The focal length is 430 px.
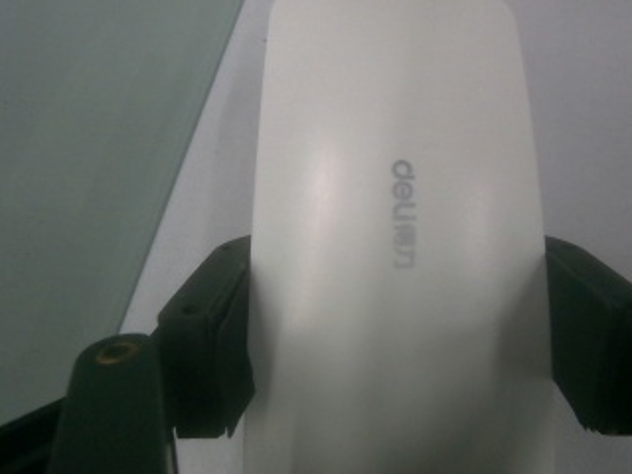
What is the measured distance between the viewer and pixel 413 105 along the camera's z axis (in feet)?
0.277

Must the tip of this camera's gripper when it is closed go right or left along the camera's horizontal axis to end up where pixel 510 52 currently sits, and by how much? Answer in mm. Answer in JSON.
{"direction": "right", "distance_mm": 21}

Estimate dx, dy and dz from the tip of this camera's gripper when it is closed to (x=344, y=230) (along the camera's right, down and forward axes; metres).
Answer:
(-0.014, -0.008, -0.029)

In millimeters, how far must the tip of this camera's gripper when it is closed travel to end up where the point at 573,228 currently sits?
58

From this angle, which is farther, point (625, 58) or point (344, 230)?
point (625, 58)

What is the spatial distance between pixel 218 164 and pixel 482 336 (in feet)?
0.301

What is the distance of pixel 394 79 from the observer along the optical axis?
86mm

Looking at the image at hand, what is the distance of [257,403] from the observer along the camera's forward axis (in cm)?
8.3

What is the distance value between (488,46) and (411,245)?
45 millimetres

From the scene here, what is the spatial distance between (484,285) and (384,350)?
0.023m

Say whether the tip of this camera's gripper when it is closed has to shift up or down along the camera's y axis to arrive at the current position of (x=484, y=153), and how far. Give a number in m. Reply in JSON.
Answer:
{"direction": "up", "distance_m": 0.023}

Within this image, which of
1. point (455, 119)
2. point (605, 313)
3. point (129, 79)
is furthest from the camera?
point (129, 79)

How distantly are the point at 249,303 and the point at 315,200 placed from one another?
24 mm

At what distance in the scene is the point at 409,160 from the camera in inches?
3.26

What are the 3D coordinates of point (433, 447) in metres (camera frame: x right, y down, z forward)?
(0.022, 0.039, 0.077)

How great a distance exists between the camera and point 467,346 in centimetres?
7.7

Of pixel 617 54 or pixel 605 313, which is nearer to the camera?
pixel 605 313

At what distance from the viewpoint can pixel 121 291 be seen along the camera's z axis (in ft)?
0.402

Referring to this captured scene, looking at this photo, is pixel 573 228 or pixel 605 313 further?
pixel 573 228

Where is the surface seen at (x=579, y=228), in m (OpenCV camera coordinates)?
(0.078, -0.003, 0.120)

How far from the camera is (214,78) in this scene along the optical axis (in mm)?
142

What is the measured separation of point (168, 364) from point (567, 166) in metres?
0.121

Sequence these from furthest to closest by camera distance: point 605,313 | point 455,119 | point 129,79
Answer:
point 129,79, point 455,119, point 605,313

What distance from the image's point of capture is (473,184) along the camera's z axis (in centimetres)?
8.1

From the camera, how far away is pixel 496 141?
0.083 meters

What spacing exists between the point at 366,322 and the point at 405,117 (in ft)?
0.135

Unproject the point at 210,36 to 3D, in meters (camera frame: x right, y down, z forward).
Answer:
(-0.033, -0.064, 0.138)
